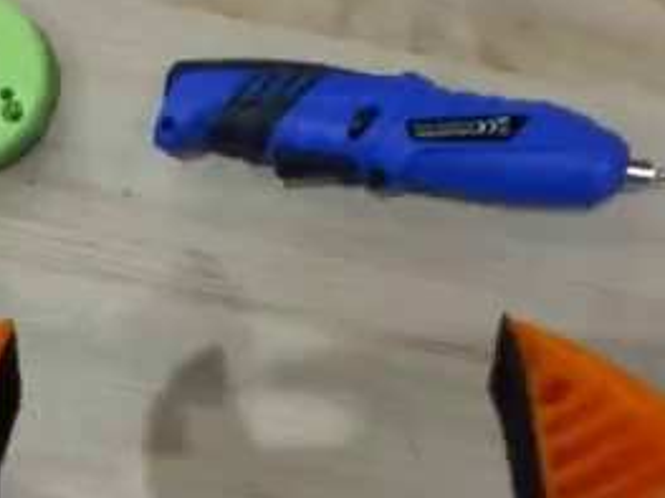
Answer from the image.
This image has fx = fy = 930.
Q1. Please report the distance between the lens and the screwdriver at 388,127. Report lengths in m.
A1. It's 0.397 m away.

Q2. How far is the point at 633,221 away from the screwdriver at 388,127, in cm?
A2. I get 12.9 cm.

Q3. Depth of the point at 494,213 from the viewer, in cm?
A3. Somewhere near 43.8 cm.

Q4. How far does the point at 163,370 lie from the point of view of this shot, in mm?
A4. The point at 163,370 sits about 416 mm away.

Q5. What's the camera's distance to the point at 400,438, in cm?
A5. Around 42.0 cm.

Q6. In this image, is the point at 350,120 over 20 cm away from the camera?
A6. Yes

